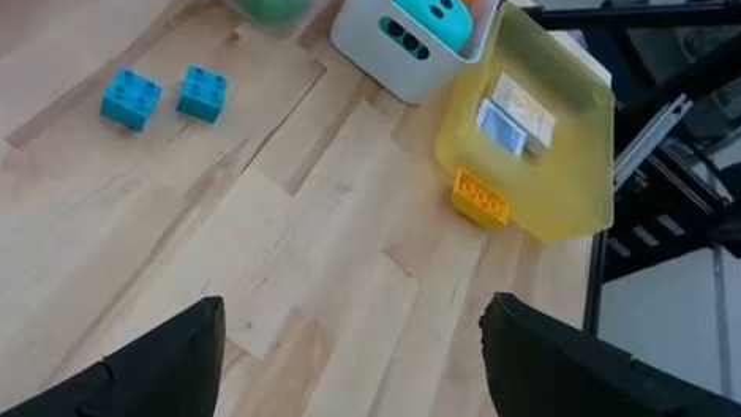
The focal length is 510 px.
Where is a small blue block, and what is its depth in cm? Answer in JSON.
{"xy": [131, 95], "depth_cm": 36.1}
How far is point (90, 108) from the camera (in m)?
0.365
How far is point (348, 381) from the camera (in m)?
0.368
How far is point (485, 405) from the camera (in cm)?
41.8
